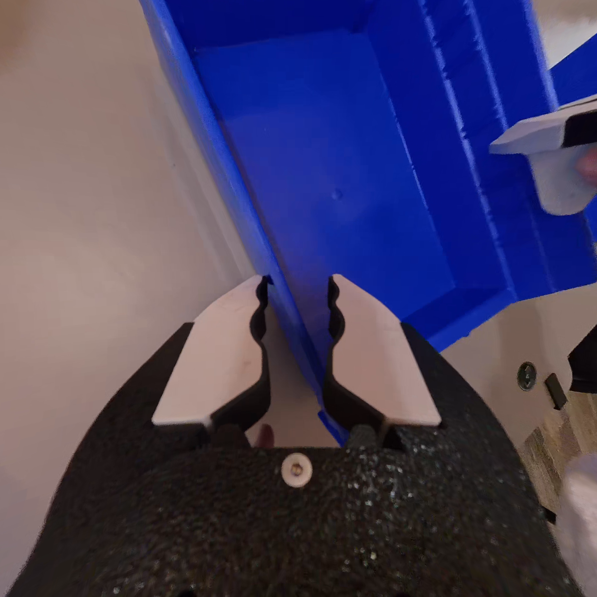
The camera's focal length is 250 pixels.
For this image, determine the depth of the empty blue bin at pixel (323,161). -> 0.22 m
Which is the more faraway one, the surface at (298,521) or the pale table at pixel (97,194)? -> The pale table at pixel (97,194)
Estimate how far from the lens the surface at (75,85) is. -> 0.16 m
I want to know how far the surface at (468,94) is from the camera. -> 0.19 m
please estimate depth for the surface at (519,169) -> 0.18 m
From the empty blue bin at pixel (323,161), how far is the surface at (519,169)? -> 0.15 m
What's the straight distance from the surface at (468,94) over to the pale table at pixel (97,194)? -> 0.28 m
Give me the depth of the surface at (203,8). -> 0.16 m
